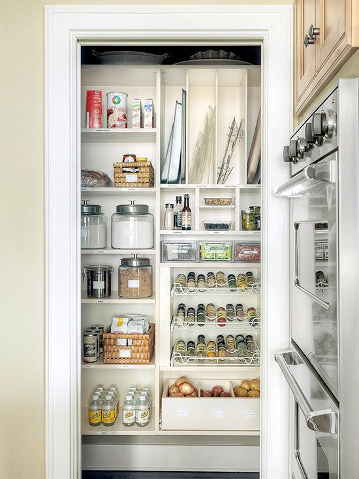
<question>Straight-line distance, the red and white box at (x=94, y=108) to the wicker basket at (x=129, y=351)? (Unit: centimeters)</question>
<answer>119 cm</answer>
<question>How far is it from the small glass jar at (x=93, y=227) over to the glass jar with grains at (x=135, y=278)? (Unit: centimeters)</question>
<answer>33 cm</answer>
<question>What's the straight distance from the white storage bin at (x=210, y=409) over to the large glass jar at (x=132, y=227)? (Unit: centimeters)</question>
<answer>94 cm</answer>
